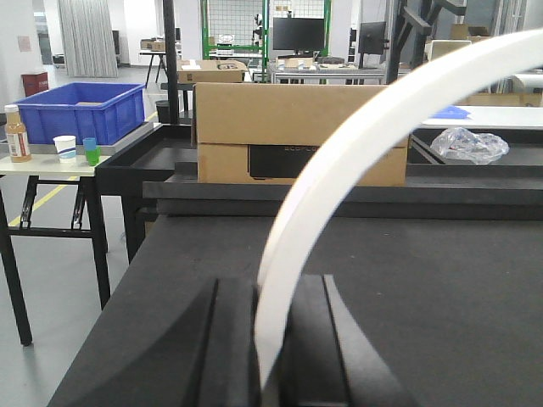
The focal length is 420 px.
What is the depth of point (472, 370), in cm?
53.8
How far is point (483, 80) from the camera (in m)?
0.086
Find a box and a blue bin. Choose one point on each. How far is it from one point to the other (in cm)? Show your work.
Box: pixel (259, 131), depth ≈ 91.4 cm
Blue bin: pixel (52, 114), depth ≈ 147.4 cm
Offset across the image ≈ 74.0 cm
Depth offset = 147.4 − 91.4 = 56.0 cm
Straight-line distance = √(offset across the image² + depth offset²) = √(74.0² + 56.0²) = 92.8 cm
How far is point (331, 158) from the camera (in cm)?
8.6
